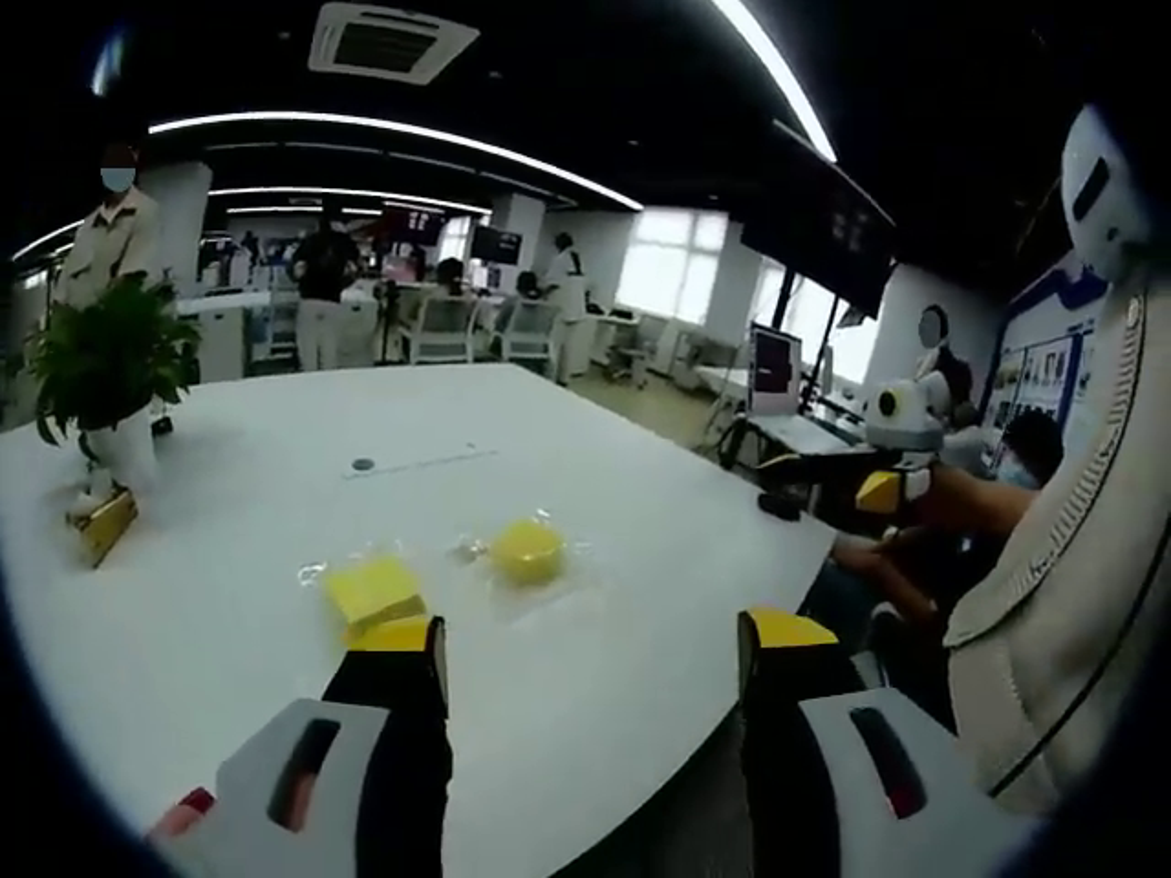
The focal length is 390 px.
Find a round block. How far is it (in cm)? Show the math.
Pixel: (527, 547)
Edges: (504, 529), (553, 578)
Span in the image = √((553 − 504)² + (578 − 529)²) = 69 px
Actual span ≈ 8.3 cm
Depth = focal length × actual span / span in the image = 390 × 8.3 / 69 = 46.9 cm
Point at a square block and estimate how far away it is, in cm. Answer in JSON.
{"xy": [372, 591], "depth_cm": 30.1}
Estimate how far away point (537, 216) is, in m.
6.153
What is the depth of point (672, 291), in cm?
538.7
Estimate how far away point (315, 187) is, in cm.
392.6
